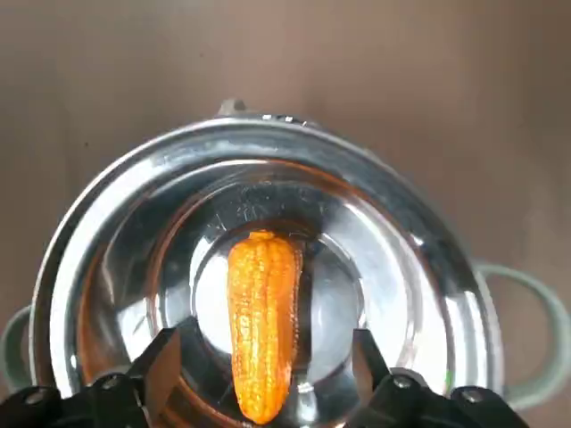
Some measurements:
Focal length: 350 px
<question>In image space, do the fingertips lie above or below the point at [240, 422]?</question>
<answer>above</answer>
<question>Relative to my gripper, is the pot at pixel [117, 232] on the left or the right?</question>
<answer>left</answer>
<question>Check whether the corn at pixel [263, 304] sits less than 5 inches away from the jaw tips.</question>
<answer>yes</answer>
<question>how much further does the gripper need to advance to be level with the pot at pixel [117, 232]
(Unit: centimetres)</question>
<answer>5.0 centimetres</answer>
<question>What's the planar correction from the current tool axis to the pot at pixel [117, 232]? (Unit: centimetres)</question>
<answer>left: 9.1 centimetres; up: 3.9 centimetres</answer>
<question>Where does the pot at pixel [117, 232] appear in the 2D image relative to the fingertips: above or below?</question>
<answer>above</answer>
